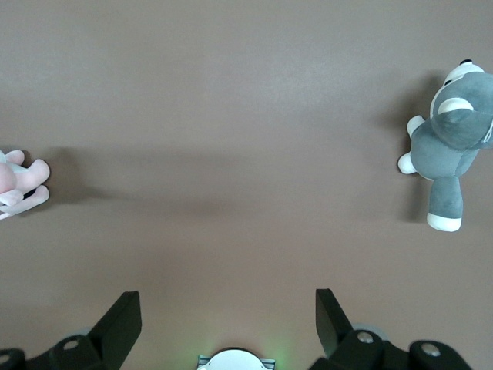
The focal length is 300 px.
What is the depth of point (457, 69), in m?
0.463
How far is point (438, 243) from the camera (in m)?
0.621
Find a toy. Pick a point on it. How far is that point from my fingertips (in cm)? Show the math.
Where the fingertips would meet: pixel (228, 294), depth ≈ 16.4 cm
Toy: pixel (447, 140), depth ≈ 46.2 cm
Ahead = object depth - fingertip depth = 46.2 - 16.4 = 29.8 cm
Right of the fingertips ≈ 32.3 cm
Down from the fingertips ≈ -13.1 cm
Total distance = √(ahead² + right² + down²) = √(29.8² + 32.3² + (-13.1)²) = 45.9 cm
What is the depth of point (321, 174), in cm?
59.4
